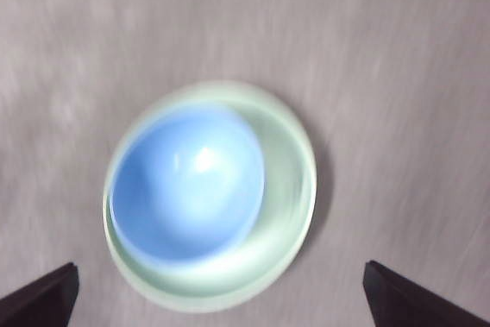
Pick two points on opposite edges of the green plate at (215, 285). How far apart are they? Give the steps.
Physical span ≈ 22.1 cm
Edges: (209, 83), (209, 311)
Apparent span = 311 - 83 = 228 px
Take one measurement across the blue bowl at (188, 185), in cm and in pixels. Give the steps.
Physical span ≈ 13.4 cm
Edges: (112, 184), (263, 184)
Apparent span = 263 - 112 = 151 px
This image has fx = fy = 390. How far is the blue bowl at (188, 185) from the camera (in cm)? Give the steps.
Distance = focal length · physical span / apparent span = 390 · 13.4 / 151 = 34.6 cm
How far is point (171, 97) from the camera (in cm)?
41.1
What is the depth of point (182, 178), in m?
0.376
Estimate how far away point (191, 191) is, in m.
0.372
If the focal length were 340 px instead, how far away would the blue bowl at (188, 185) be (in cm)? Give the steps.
Distance = focal length · physical span / apparent span = 340 · 13.4 / 151 = 30.2 cm
